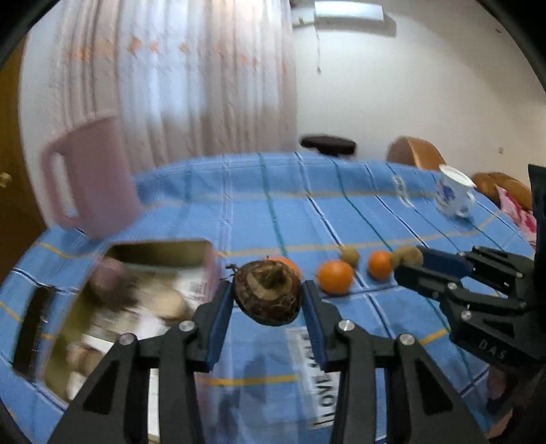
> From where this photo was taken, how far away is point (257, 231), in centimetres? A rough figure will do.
Somewhere near 31 centimetres.
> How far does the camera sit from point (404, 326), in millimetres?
The camera is 165 millimetres from point (404, 326).
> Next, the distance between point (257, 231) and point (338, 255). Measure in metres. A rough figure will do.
approx 0.12 metres
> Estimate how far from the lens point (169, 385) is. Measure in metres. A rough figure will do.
It's 0.05 metres away.
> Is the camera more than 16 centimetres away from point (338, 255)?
yes
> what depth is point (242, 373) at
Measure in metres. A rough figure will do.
The camera is 0.14 metres from point (242, 373).
